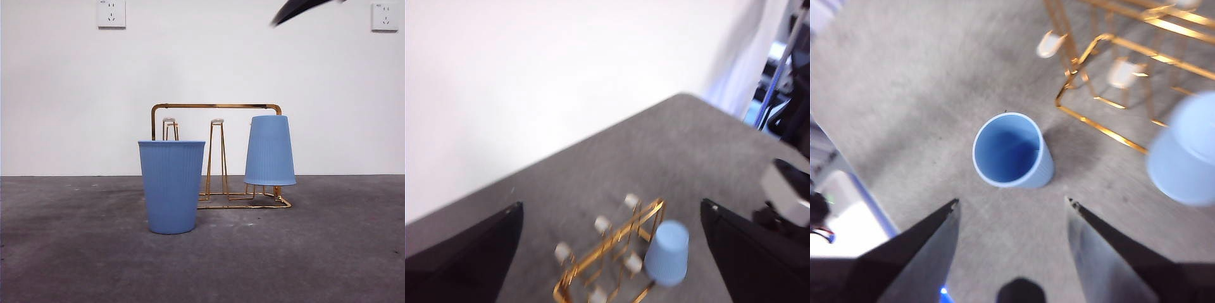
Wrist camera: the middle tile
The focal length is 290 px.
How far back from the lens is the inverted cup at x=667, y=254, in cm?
Depth: 49.4 cm.
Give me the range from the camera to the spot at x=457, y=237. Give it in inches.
It's 3.7 in away.
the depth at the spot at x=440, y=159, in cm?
65.3 cm from the camera.
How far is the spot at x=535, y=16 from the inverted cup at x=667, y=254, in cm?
~54.2 cm
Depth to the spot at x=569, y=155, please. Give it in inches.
Roughly 34.3 in.
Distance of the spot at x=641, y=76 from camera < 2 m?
Yes
